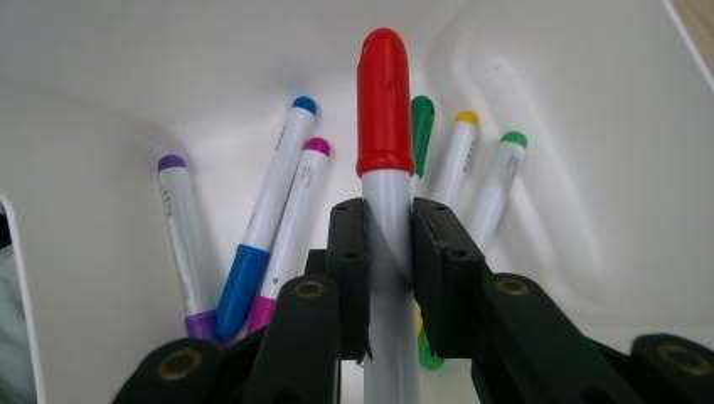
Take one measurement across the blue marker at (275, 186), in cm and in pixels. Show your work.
Real size ≈ 13.4 cm
Edges: (224, 339), (305, 98)
Size in the image = √((305 - 224)² + (339 - 98)²) = 254 px
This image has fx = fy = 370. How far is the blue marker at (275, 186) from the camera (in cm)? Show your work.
Depth = focal length · real size / size in the image = 370 · 13.4 / 254 = 19.5 cm
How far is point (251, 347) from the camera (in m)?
0.067
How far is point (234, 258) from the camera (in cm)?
18.8
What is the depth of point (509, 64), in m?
0.212
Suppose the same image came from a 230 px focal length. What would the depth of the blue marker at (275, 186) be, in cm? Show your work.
Depth = focal length · real size / size in the image = 230 · 13.4 / 254 = 12.1 cm
